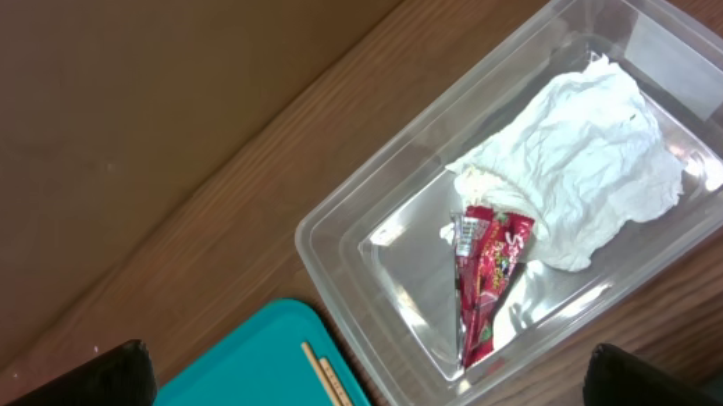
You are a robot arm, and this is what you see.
**camera to the point at (x=100, y=239) distance pls**
About 55.2 centimetres.

**In terms of depth, which comes first from the camera: the point at (x=285, y=223) or the point at (x=440, y=363)?**
Looks like the point at (x=440, y=363).

**Please estimate how far the point at (x=463, y=120) lies from the point at (x=100, y=239).**
It's about 45.3 centimetres.

**Camera-to-point at (x=18, y=161) range?**
40.7 centimetres from the camera.

